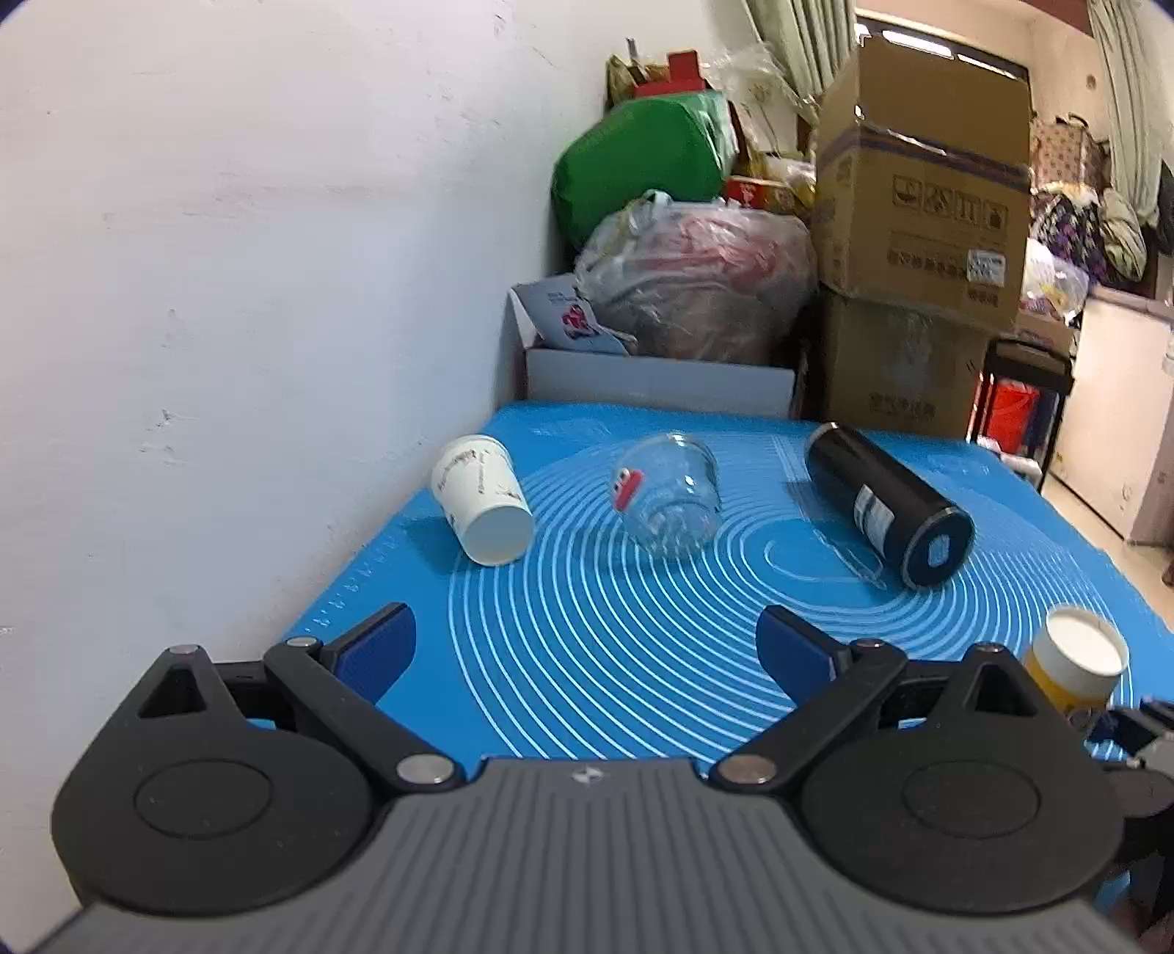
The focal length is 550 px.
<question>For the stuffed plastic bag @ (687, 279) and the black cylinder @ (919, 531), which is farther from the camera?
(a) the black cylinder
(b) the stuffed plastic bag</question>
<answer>(b) the stuffed plastic bag</answer>
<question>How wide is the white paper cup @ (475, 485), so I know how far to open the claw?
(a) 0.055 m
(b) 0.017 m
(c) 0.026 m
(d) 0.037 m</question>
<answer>(a) 0.055 m</answer>
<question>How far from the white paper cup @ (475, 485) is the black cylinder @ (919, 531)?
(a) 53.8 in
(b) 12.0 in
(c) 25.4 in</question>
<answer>(b) 12.0 in</answer>
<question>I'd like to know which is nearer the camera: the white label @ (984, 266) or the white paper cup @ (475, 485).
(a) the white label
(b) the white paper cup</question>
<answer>(b) the white paper cup</answer>
